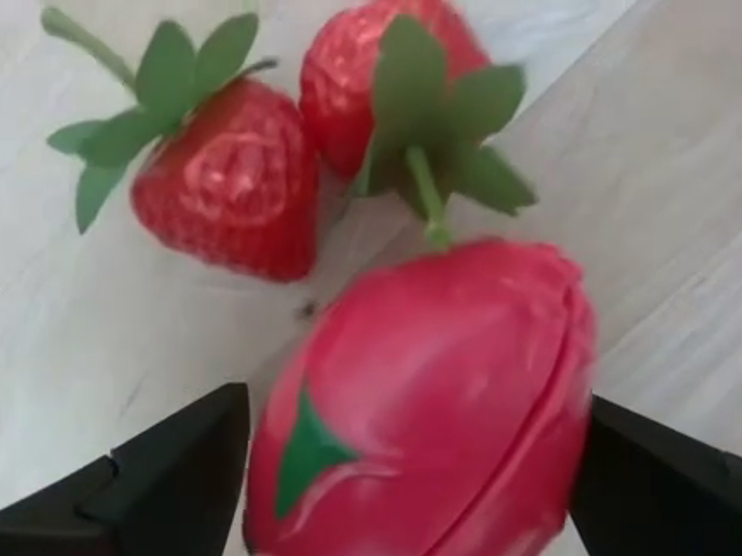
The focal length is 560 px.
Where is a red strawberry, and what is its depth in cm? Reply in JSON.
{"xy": [224, 195], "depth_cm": 8.0}
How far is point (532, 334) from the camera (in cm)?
7.2
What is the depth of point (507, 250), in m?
0.078
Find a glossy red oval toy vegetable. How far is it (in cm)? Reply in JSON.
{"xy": [419, 441], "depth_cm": 7.2}
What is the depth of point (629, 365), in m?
0.114
